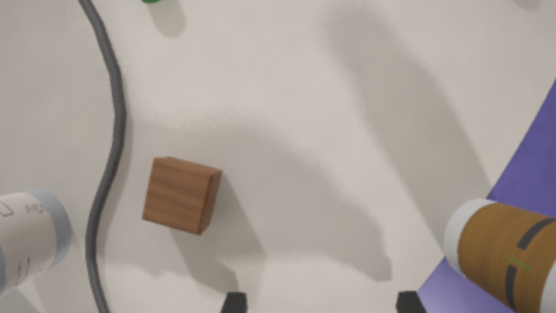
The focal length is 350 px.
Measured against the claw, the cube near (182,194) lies left.
